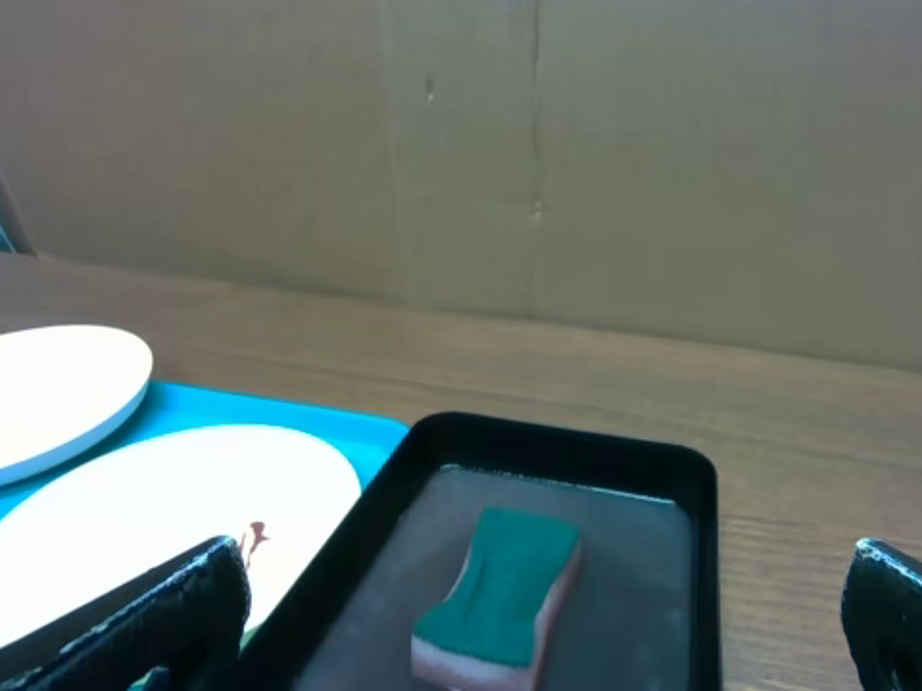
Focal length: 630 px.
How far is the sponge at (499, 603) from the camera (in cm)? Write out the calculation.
Actual size ≈ 5.0 cm
Endpoints: (453, 586), (554, 623)
Size in pixels = √((554 − 453)² + (623 − 586)²) = 108 px
Distance = focal length × actual size ÷ size in pixels = 630 × 5.0 ÷ 108 = 29.2 cm
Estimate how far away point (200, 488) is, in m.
0.38
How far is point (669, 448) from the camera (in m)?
0.38
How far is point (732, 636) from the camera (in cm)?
30.3
